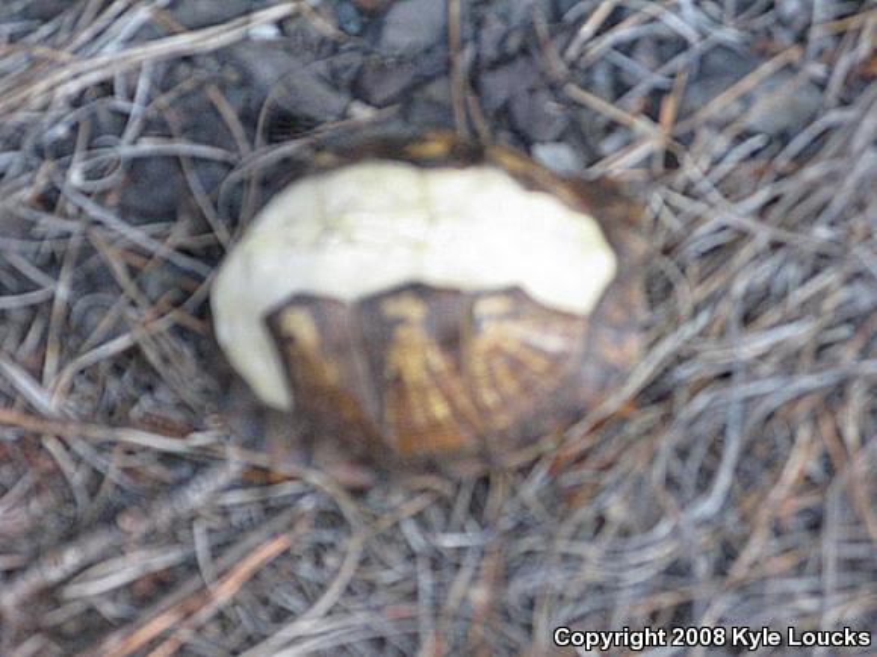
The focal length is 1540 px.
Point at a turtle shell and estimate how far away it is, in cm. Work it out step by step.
Pixel: (433, 298)
Endpoints: (212, 305), (641, 292)
Span in the image = sqrt((641 - 212)^2 + (305 - 292)^2) = 429 px
True span: about 12.5 cm
Distance = focal length * true span / span in the image = 1540 * 12.5 / 429 = 44.9 cm
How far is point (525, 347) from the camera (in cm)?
44.9
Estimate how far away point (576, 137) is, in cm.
49.1
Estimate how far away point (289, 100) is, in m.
0.49
